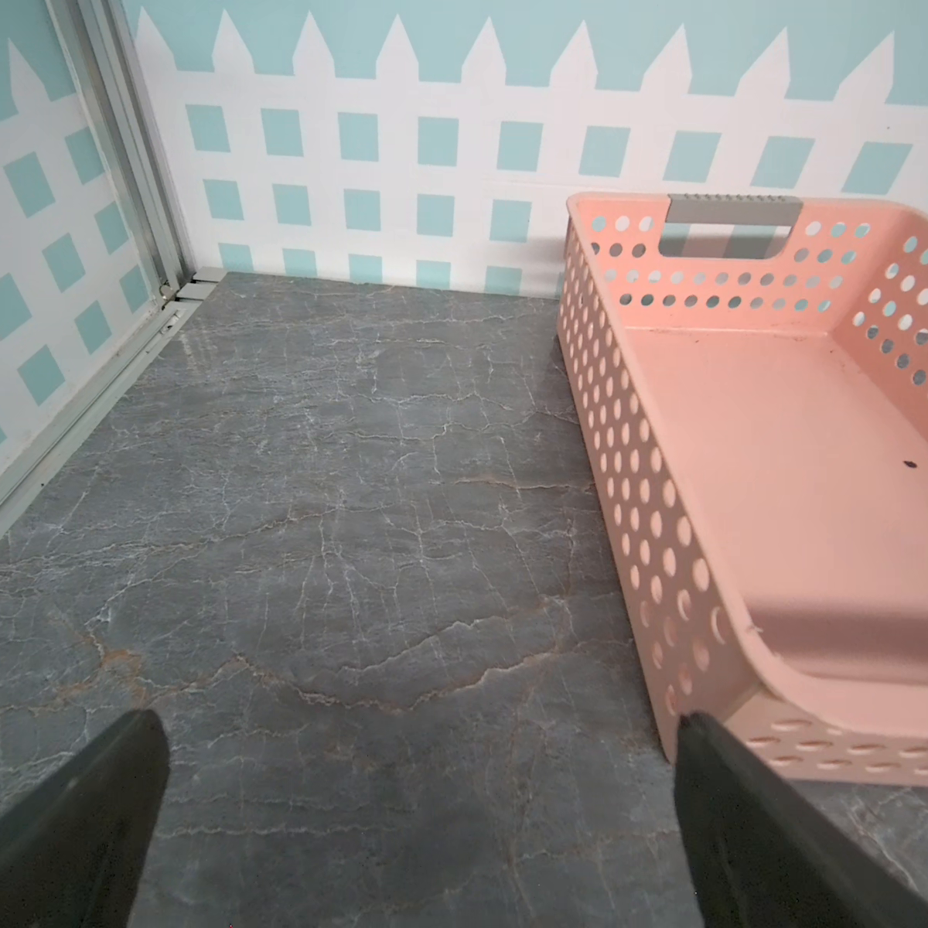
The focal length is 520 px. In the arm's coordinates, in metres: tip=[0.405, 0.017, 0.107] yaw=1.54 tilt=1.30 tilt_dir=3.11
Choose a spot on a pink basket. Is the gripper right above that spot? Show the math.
Pink basket: at (867, 436)
Spot straight below the gripper: (408, 877)
Error right in the image ≈ 0.260 m
Error up in the image ≈ 0.182 m
Image right, in the arm's axes = (cos(yaw), sin(yaw)) = (cos(1.54), sin(1.54)) = (0.031, 1.000)
Image up, in the arm's axes = (-sin(yaw), cos(yaw)) = (-1.000, 0.031)
Move = error right × image right + error up × image up = 0.260 × (0.031, 1.000) + 0.182 × (-1.000, 0.031) = (-0.174, 0.266) m
Goal = tip + move = (0.405, 0.017) + (-0.174, 0.266) = (0.231, 0.283) m
Length of the move = √((-0.174)² + 0.266²) = 0.318 m
Lined up (within 0.02 m)? 0.318 ≥ 0.02, so no
